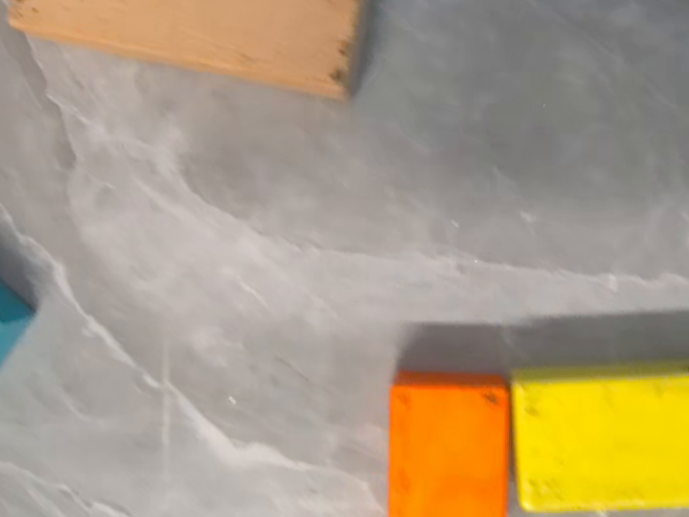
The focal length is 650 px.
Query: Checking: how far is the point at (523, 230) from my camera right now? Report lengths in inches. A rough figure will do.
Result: I'd say 7 inches.
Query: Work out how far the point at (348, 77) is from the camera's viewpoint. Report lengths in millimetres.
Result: 162 millimetres from the camera.
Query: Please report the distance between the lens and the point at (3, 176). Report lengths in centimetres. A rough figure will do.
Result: It's 19 centimetres away.
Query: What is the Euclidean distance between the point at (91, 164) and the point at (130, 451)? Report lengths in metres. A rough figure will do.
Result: I get 0.08 metres.
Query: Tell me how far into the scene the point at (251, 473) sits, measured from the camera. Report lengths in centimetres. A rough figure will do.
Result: Estimated at 19 centimetres.
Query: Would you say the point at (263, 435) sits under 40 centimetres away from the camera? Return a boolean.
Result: true
